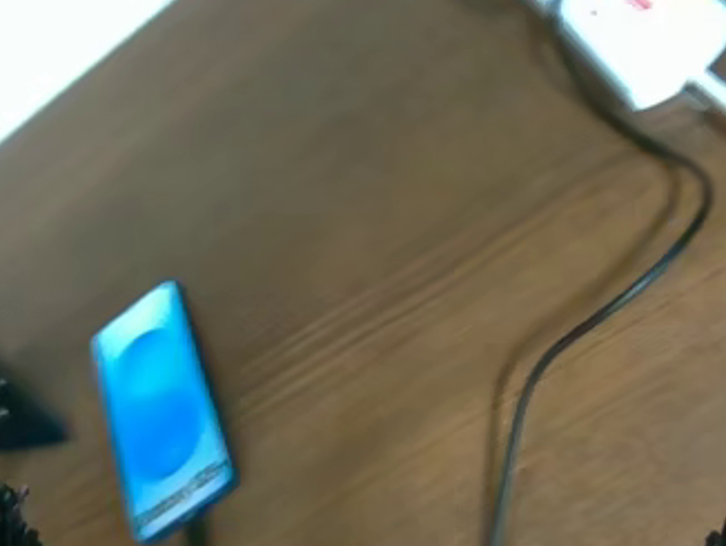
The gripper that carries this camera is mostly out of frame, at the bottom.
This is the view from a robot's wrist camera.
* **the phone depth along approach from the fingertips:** 27.6cm.
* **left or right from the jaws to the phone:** Left.
